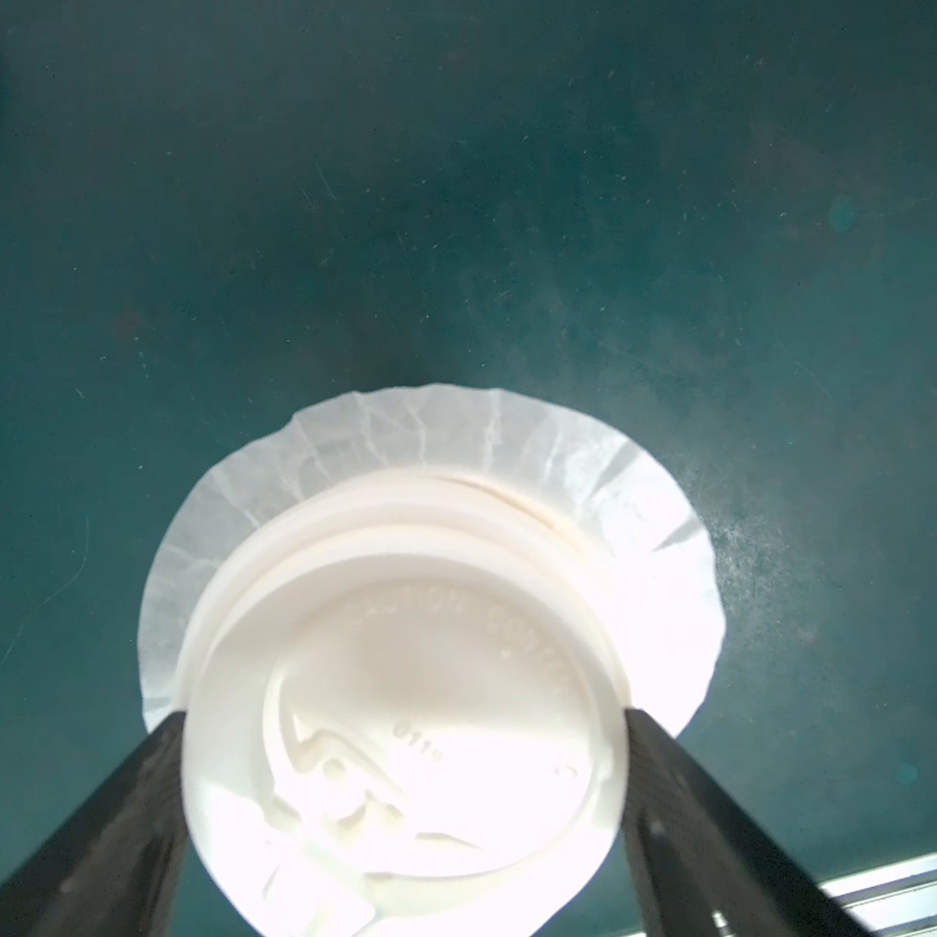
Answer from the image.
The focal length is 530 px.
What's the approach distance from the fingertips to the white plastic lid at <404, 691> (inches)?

0.3 inches

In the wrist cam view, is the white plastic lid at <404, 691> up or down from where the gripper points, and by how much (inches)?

up 0.2 inches

